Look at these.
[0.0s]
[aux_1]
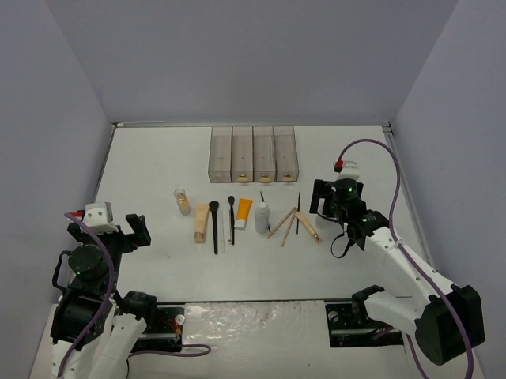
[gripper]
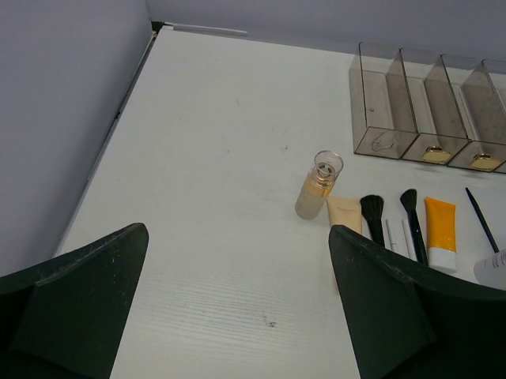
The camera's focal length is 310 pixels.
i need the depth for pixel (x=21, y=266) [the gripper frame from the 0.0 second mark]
382 mm
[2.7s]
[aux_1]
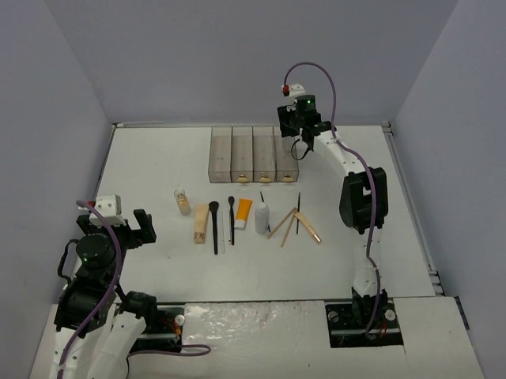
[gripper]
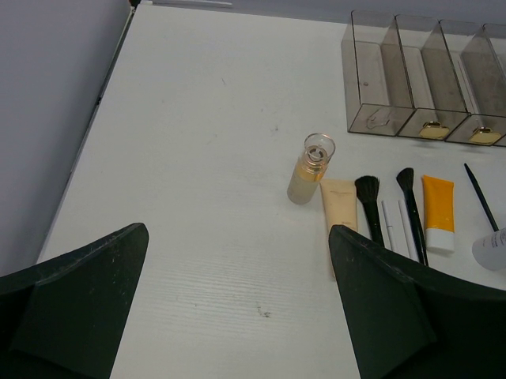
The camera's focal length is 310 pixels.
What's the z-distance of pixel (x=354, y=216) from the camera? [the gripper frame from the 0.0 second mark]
441 mm
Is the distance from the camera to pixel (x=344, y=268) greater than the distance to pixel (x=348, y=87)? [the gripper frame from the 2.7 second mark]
no
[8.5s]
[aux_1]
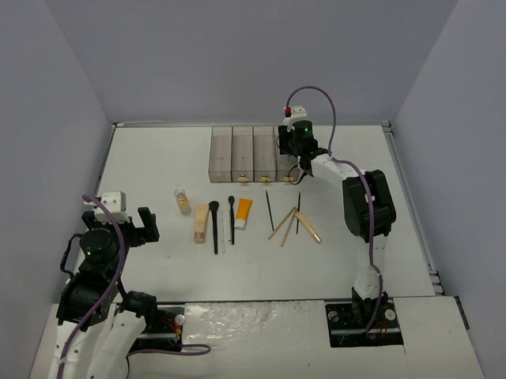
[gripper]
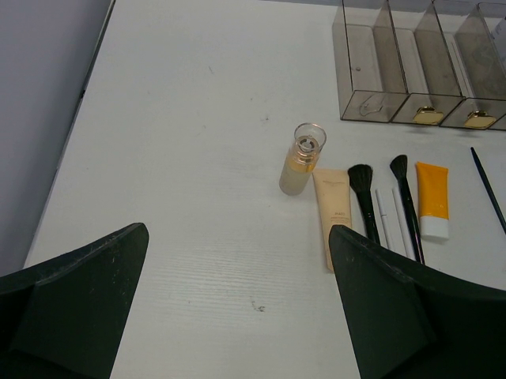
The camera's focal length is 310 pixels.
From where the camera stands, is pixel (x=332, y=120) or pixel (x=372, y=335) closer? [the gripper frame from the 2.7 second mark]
pixel (x=372, y=335)
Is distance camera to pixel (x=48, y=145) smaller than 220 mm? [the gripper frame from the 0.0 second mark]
no
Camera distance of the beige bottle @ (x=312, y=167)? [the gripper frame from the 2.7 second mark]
353 mm
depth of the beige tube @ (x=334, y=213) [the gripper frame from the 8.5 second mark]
387 mm
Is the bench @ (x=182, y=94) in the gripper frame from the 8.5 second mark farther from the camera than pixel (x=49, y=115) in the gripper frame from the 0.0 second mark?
yes
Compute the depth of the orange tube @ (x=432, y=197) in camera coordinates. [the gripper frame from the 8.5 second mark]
411 mm
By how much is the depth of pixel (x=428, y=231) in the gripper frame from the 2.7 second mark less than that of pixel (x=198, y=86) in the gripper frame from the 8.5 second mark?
87 mm
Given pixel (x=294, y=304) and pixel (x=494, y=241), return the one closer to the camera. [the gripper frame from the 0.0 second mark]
pixel (x=294, y=304)
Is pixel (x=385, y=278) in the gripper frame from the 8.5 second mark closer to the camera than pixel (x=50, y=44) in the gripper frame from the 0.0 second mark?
yes
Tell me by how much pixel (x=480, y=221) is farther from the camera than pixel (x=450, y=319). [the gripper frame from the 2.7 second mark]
370 mm
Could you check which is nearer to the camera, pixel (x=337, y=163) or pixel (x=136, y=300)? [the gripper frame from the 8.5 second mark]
pixel (x=136, y=300)
